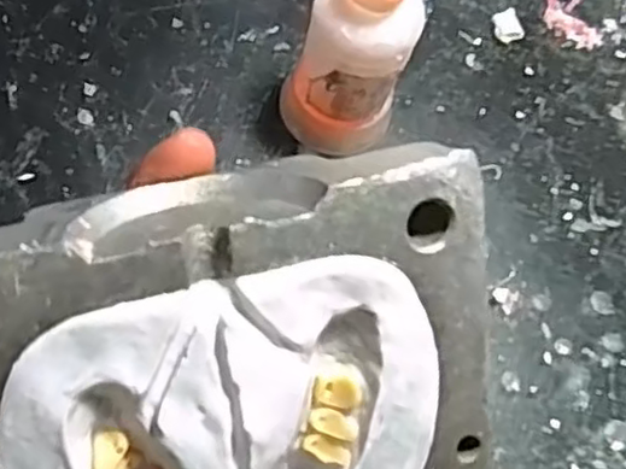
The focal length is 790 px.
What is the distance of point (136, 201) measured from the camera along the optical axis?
175 millimetres

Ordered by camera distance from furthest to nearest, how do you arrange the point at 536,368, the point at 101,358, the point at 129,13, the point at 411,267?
the point at 129,13 → the point at 536,368 → the point at 411,267 → the point at 101,358

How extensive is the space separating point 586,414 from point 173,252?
0.19m

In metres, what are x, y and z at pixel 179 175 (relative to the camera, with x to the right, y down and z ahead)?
(-0.031, -0.014, 0.181)

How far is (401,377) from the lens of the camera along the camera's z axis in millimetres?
186

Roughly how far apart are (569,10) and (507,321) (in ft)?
0.50

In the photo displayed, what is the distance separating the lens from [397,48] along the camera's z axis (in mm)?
259

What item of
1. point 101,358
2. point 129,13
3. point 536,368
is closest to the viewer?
point 101,358

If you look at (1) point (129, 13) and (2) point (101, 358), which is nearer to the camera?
(2) point (101, 358)

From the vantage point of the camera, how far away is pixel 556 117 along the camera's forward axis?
340 millimetres

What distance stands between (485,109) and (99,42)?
163 millimetres

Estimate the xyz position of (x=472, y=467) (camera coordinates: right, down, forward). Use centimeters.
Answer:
(3.7, 5.5, 20.4)

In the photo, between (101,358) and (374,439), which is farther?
(374,439)

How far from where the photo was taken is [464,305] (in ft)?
0.62

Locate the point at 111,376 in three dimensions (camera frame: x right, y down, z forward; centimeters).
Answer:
(-4.1, 2.9, 15.9)

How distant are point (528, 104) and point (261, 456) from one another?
0.726 feet

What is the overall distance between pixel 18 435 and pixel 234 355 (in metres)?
0.05

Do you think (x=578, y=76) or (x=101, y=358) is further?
(x=578, y=76)

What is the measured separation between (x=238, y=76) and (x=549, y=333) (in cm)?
15.3

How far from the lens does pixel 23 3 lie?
0.32 m

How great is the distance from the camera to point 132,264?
15.5 centimetres

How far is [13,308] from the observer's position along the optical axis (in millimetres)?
149

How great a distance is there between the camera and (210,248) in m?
0.17
